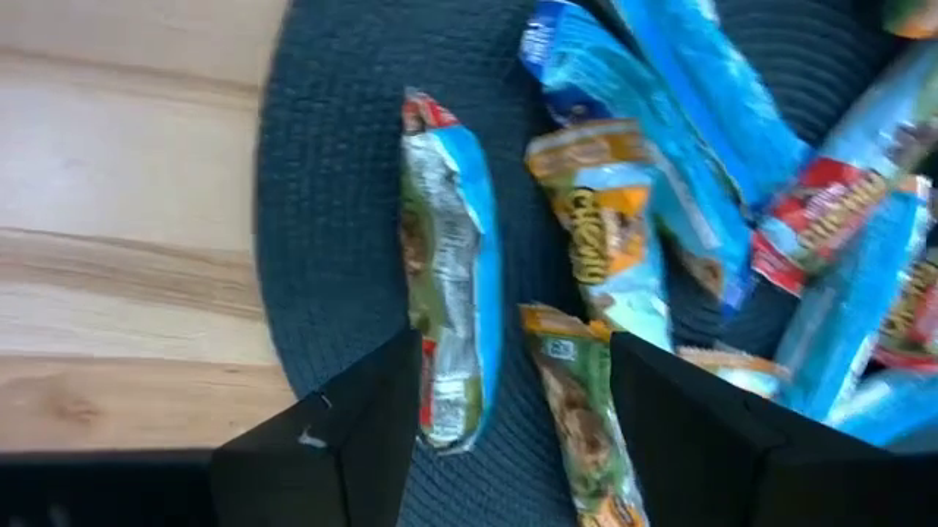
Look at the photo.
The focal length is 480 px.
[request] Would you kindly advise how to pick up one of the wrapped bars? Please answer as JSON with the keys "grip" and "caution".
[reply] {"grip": "close the fingers gently across the narrow sides of the bar", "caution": "avoid squeezing hard, as the wrapper could tear or the contents could be crushed"}
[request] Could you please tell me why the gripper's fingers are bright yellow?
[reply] They're actually black.
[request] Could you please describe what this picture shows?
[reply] Two black gripper fingers reach over a round, dark, ridged surface holding several colourful wrapped snack bars, with a light wooden surface visible on the left.
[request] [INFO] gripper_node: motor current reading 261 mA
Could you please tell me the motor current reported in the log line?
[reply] The reported motor current is 261 mA.
[request] Is the blue bar at [447, 278] to the gripper's left or to its right?
[reply] The answer is left.
